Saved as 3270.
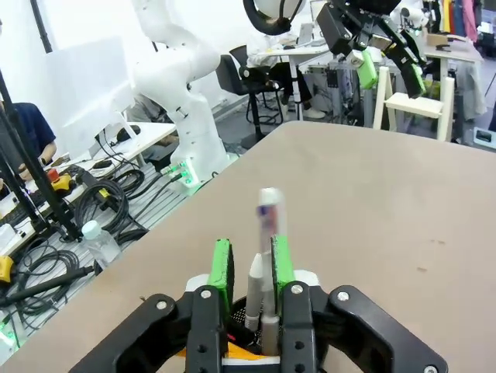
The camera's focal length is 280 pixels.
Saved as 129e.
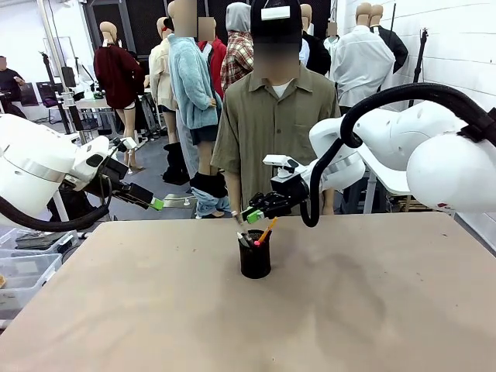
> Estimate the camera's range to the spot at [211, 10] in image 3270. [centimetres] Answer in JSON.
{"answer_cm": 254.7}
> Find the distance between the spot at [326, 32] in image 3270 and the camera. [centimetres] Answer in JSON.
{"answer_cm": 25.4}
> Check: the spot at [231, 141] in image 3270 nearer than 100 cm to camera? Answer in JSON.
{"answer": false}
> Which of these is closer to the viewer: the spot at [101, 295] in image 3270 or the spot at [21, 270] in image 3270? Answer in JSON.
{"answer": "spot at [101, 295] in image 3270"}
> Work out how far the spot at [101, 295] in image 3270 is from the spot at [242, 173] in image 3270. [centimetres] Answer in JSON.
{"answer_cm": 33.6}
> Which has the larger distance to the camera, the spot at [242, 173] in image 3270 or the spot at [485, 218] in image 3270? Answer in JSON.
{"answer": "spot at [242, 173] in image 3270"}
